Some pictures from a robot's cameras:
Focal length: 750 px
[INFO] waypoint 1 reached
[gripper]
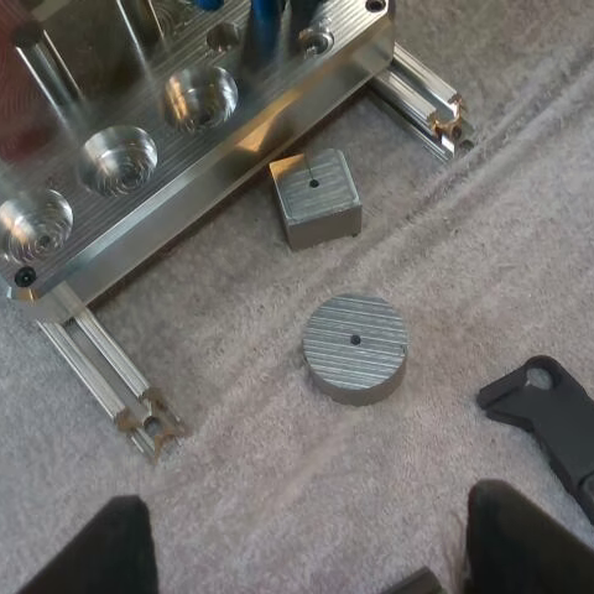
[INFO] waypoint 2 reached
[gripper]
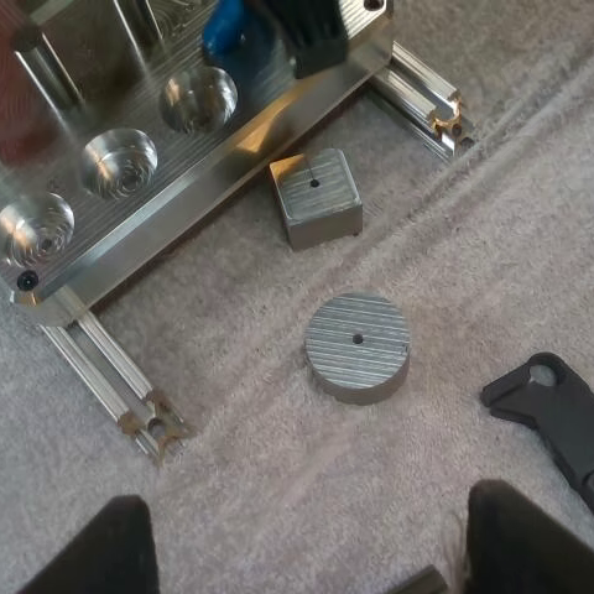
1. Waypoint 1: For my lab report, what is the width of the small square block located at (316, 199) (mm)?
41
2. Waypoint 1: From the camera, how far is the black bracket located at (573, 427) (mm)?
343
